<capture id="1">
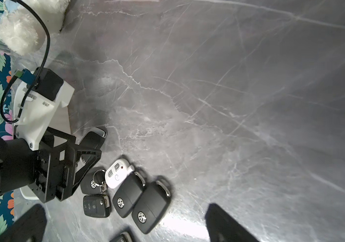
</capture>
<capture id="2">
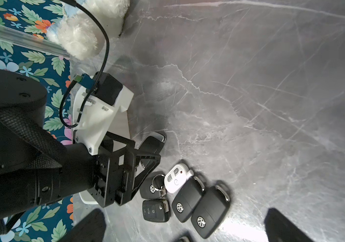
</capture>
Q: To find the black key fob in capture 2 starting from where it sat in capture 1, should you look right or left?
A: right
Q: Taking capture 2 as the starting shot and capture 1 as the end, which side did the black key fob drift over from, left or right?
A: right
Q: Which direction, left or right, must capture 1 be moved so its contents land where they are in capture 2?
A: right
